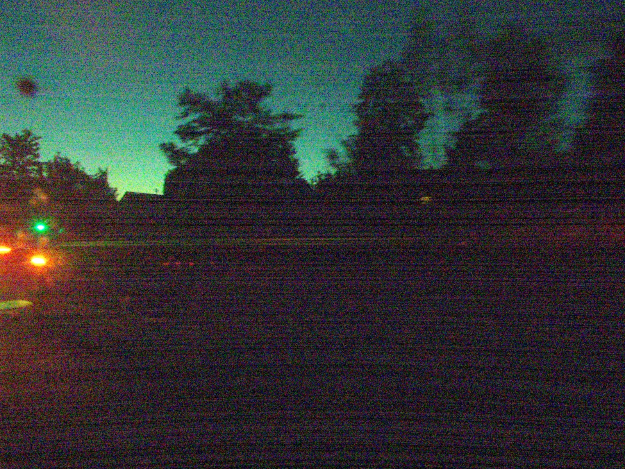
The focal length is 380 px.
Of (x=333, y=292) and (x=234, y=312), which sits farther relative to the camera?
(x=333, y=292)

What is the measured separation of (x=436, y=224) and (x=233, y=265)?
946 centimetres

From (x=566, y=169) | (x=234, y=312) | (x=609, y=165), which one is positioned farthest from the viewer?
(x=566, y=169)

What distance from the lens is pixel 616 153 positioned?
13333mm

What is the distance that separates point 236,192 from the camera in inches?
1010

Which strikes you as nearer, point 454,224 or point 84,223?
point 454,224

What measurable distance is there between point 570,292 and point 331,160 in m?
12.2

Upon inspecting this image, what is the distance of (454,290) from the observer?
39.0 ft

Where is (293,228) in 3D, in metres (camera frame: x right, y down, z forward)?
(-1.03, -0.31, 21.48)

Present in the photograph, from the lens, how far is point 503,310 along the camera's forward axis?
8.95 metres

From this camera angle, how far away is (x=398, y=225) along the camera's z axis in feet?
60.1

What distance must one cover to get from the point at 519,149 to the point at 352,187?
7594 mm

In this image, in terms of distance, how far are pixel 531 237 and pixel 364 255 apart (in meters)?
6.70

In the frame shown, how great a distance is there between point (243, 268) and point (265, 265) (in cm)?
103

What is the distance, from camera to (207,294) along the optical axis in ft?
38.4

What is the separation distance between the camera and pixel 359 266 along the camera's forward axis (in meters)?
15.1

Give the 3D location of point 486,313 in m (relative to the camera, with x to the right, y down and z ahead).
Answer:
(3.97, 1.73, 8.66)

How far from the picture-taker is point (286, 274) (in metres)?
16.0

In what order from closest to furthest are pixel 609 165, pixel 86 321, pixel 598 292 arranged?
pixel 86 321 → pixel 598 292 → pixel 609 165

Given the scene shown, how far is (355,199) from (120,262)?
14.1 m

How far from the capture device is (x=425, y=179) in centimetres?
1829

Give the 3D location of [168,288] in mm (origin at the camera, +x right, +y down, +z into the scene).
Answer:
(-4867, 1764, 12983)

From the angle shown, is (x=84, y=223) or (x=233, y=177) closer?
(x=233, y=177)
